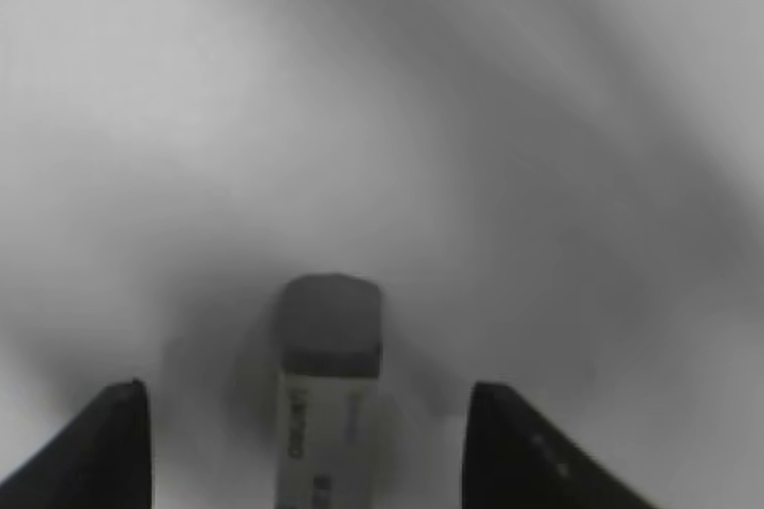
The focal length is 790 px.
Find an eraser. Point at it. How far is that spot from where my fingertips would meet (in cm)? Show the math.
Where the fingertips would meet: at (302, 437), depth ≈ 12.0 cm
Eraser: at (325, 461), depth ≈ 12.7 cm
Ahead = object depth - fingertip depth = 12.7 - 12.0 = 0.7 cm
Right of the fingertips ≈ 0.4 cm
Down from the fingertips ≈ 0.6 cm
Straight-line distance = sqrt(ahead^2 + right^2 + down^2) = sqrt(0.7^2 + 0.4^2 + 0.6^2) = 1.0 cm
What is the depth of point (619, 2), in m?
0.11
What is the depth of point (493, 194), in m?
0.12
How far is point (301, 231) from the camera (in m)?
0.12
